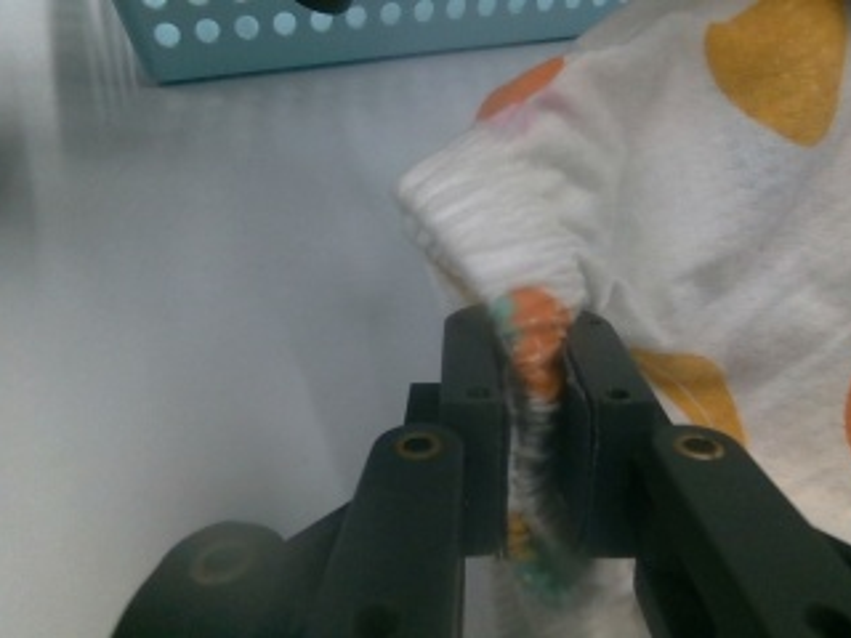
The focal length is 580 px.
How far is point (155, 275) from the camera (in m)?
0.19
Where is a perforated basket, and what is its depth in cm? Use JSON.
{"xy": [198, 38], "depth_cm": 22.8}
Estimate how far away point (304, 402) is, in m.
0.17
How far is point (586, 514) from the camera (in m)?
0.08
